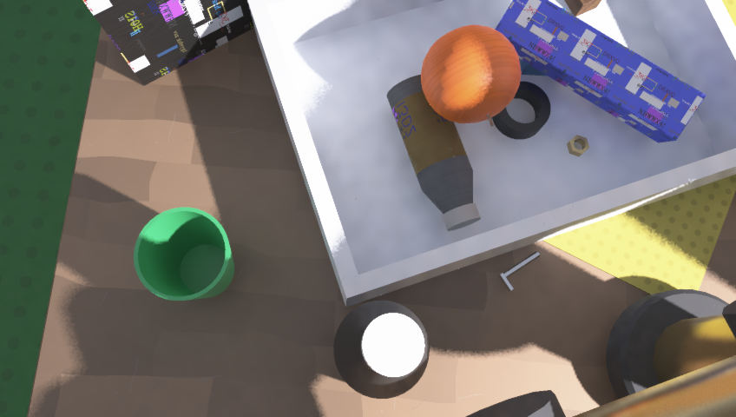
1. From the camera, how far is the spot at pixel (550, 28)? In inches, please. A rough figure will do.
21 in.
2. Quick one: depth of the cup at (184, 255)? In inches, please. A rough figure will do.
21 in.
3. Compare the spot at pixel (522, 265) with the spot at pixel (507, 74): which one is closer to the camera?
The spot at pixel (507, 74).
4. The spot at pixel (627, 338) is how far from the spot at pixel (522, 265)? In inches, please. A rough figure will do.
4 in.
5. Estimate the camera's range to the box at (600, 69). In inches, please. A rough figure will do.
21 in.
